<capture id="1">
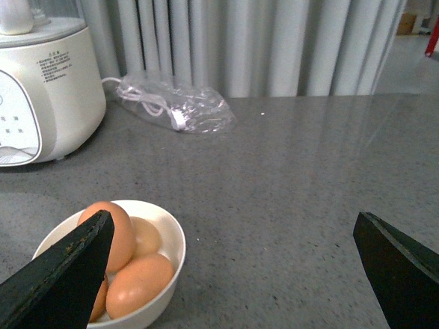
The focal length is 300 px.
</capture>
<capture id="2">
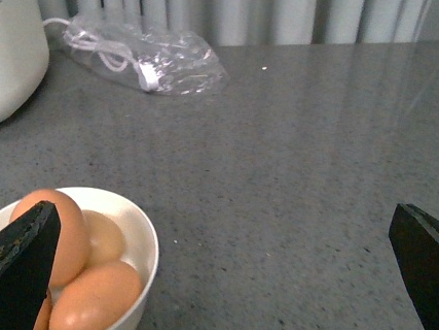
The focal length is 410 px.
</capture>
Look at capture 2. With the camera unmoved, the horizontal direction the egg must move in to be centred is right.
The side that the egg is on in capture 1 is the left.
